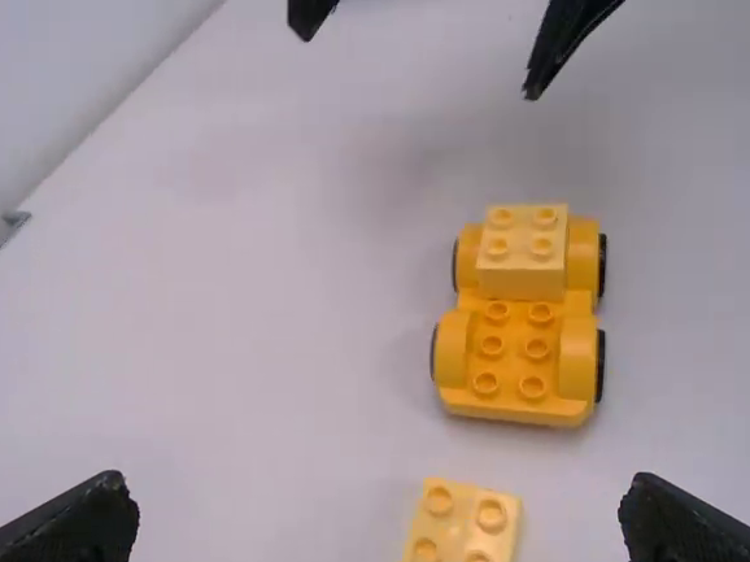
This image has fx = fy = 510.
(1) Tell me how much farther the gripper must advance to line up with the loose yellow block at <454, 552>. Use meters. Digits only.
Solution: 0.035
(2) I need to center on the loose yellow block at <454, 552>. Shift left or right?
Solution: right
